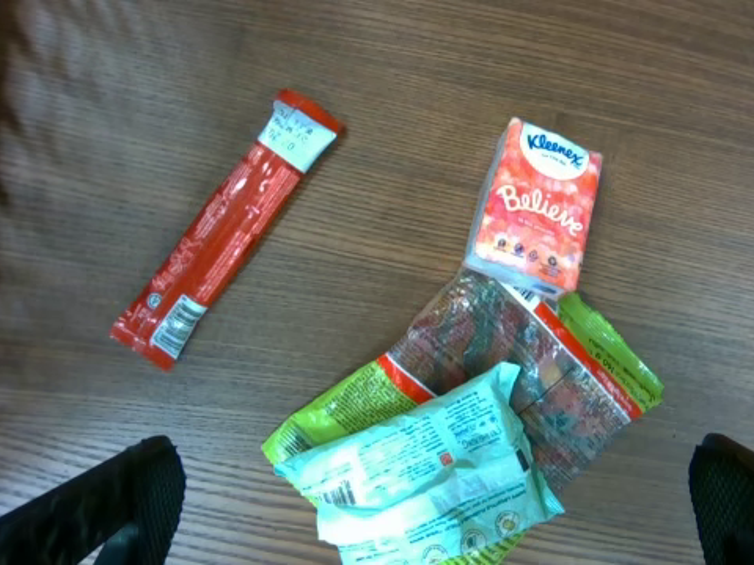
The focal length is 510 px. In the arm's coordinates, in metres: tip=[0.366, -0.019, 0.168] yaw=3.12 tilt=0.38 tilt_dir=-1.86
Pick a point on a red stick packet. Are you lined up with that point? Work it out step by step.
Red stick packet: pixel (153, 327)
Spot straight below the gripper: (402, 317)
Error right in the picture ≈ -0.124 m
Error up in the picture ≈ -0.004 m
Picture right, in the arm's axes = (cos(yaw), sin(yaw)) = (cos(3.12), sin(3.12)) = (-1.000, 0.022)
Picture up, in the arm's axes = (-sin(yaw), cos(yaw)) = (-0.022, -1.000)
Move = error right * picture right + error up * picture up = -0.124 * (-1.000, 0.022) + (-0.004) * (-0.022, -1.000) = (0.124, 0.001) m
Target = tip + move = (0.366, -0.019) + (0.124, 0.001) = (0.490, -0.018) m
Distance to move = sqrt(0.124^2 + 0.001^2) = 0.124 m
Lined up (within 0.02 m)? 0.124 >= 0.02, so no
